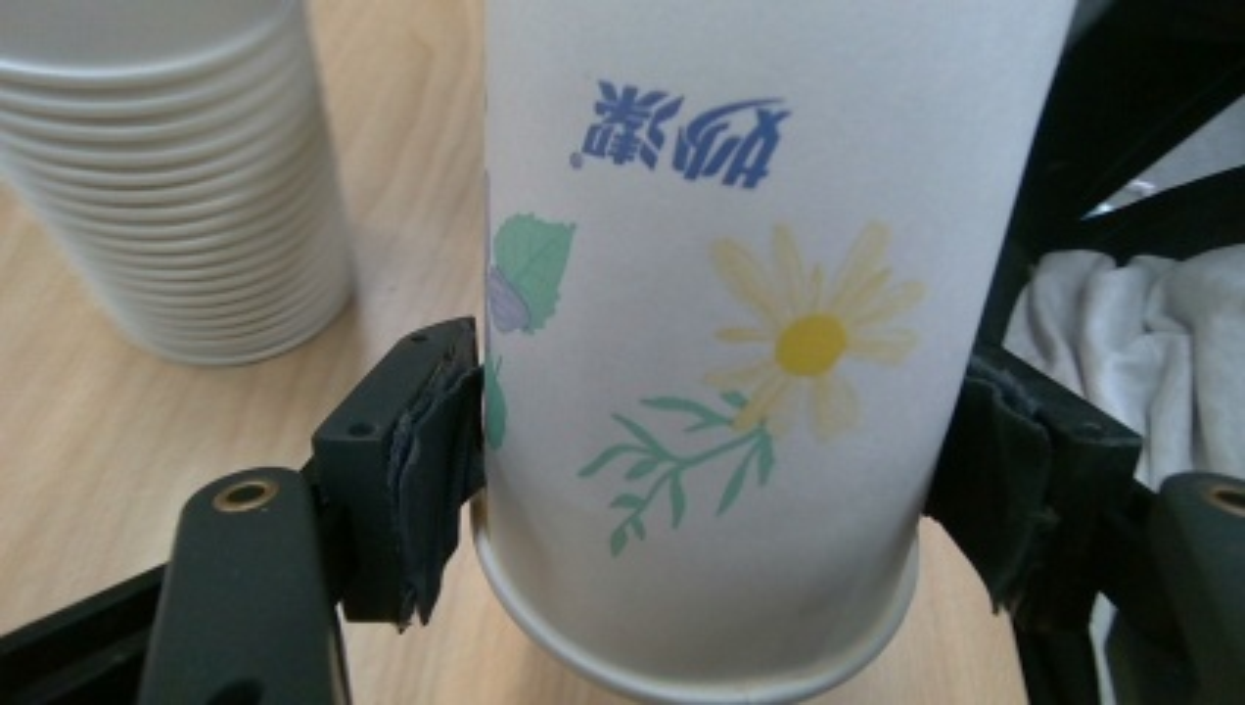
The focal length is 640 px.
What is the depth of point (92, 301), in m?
0.196
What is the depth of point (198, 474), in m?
0.176
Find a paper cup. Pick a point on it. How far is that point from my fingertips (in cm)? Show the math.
Where the fingertips would meet: pixel (676, 394), depth ≈ 11.4 cm
Paper cup: pixel (759, 154), depth ≈ 5.6 cm
Ahead = object depth - fingertip depth = 5.6 - 11.4 = -5.8 cm
Right of the fingertips ≈ 0.2 cm
Down from the fingertips ≈ -2.5 cm
Total distance = √(ahead² + right² + down²) = √((-5.8)² + 0.2² + (-2.5)²) = 6.3 cm
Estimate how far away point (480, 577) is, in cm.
17.9
